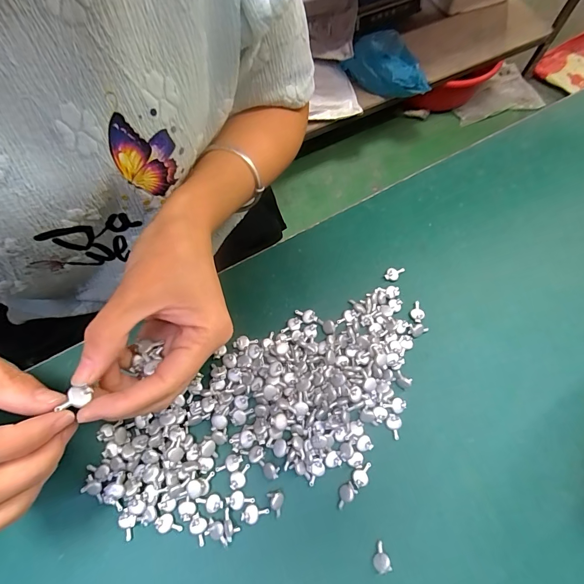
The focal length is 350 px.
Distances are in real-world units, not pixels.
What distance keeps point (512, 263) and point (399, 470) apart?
0.673 ft

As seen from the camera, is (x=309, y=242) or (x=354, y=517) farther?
(x=309, y=242)

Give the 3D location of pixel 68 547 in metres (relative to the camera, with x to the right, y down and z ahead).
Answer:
(-0.137, 0.157, 0.217)

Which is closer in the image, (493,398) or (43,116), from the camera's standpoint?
(43,116)

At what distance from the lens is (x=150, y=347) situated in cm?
20.6

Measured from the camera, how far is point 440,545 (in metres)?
0.23

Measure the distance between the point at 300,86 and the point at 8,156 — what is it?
23.1 cm

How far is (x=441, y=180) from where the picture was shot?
0.34 m

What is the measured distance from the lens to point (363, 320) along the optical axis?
0.920ft

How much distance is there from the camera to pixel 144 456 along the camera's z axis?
9.23 inches

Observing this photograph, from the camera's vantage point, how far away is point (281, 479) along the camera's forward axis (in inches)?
9.35

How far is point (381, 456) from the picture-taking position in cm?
24.6

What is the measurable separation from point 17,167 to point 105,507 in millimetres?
208

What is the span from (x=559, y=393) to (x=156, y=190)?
1.079ft

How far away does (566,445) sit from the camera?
257mm

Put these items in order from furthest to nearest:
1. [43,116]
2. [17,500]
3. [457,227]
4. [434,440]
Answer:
[457,227]
[434,440]
[43,116]
[17,500]

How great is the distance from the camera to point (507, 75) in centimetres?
147.3

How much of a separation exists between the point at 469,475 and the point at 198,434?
0.19 metres

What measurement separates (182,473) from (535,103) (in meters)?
1.82

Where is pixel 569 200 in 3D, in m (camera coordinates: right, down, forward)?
(0.273, -0.090, 0.348)

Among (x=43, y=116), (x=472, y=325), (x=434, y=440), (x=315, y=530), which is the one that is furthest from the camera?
(x=472, y=325)

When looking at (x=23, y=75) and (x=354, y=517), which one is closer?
(x=23, y=75)

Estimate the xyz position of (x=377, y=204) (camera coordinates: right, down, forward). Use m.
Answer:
(0.080, -0.082, 0.330)
